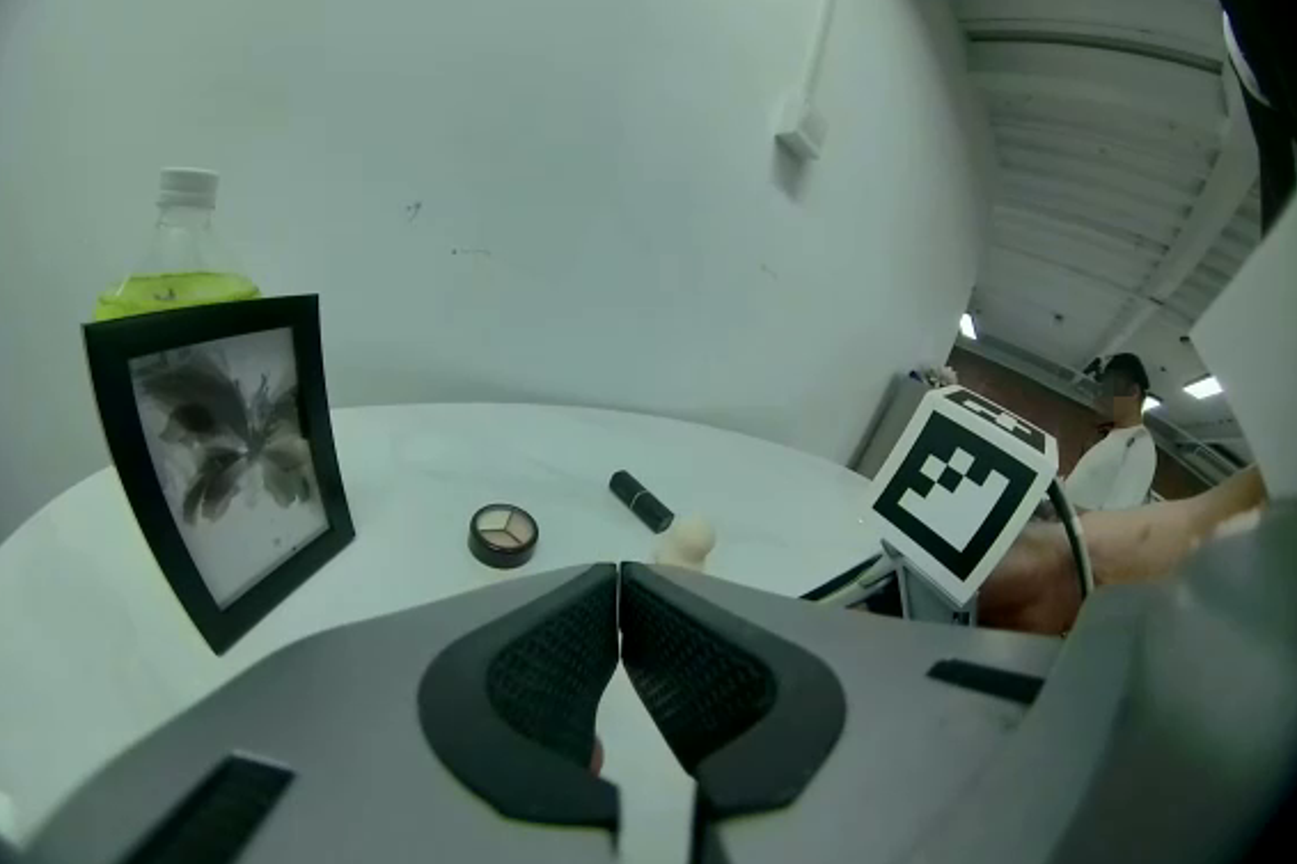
How much is the width of the round compact at column 505, row 532? In centimeters, please.
4.7 centimeters

Estimate the camera's range to the round compact at column 505, row 532. In centimeters, please.
23.3 centimeters

